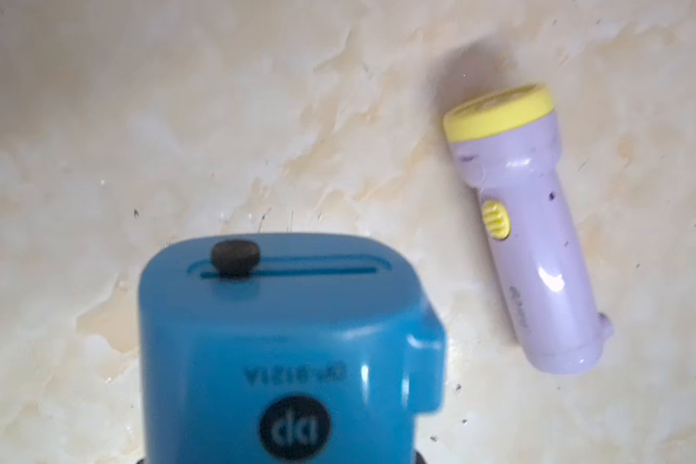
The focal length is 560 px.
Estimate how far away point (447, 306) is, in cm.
27.4
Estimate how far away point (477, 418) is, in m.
0.277
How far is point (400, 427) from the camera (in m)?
0.067
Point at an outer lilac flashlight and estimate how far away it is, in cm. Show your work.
Location: (501, 129)
Edge pixels: (492, 95), (577, 372)
Size in pixels = sqrt((577 - 492)^2 + (372 - 95)^2) = 290 px
Physical size ≈ 12.3 cm
Distance = focal length * physical size / size in pixels = 560 * 12.3 / 290 = 23.8 cm
